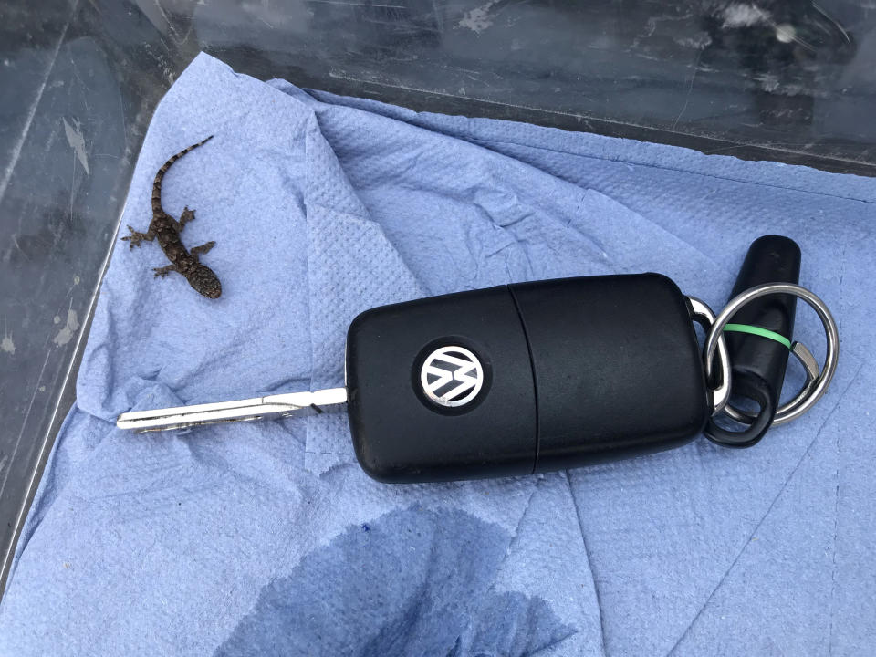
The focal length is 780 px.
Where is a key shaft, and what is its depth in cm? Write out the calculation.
Position in the image: (229, 410)
Edge pixels: (116, 424), (346, 397)
Span in pixels = sqrt((346 - 116)^2 + (424 - 397)^2) = 232 px
True span ≈ 4.3 cm
Depth = focal length * true span / span in pixels = 780 * 4.3 / 232 = 14.5 cm
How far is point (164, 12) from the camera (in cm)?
19.0
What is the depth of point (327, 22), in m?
0.186
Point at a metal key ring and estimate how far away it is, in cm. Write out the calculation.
Position in the image: (829, 332)
Edge pixels: (739, 296), (827, 389)
Span in pixels = sqrt((827 - 739)^2 + (389 - 296)^2) = 128 px
True span ≈ 2.4 cm
Depth = focal length * true span / span in pixels = 780 * 2.4 / 128 = 14.6 cm
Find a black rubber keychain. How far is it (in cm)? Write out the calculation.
Position in the image: (766, 341)
Edge pixels: (754, 443), (777, 235)
Span in pixels = sqrt((777 - 754)^2 + (443 - 235)^2) = 209 px
True span ≈ 3.9 cm
Depth = focal length * true span / span in pixels = 780 * 3.9 / 209 = 14.6 cm
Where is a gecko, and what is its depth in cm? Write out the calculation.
Position in the image: (172, 239)
Edge pixels: (158, 170), (207, 297)
Span in pixels = sqrt((207 - 158)^2 + (297 - 170)^2) = 136 px
True span ≈ 3.0 cm
Depth = focal length * true span / span in pixels = 780 * 3.0 / 136 = 17.2 cm
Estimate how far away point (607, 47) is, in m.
0.181
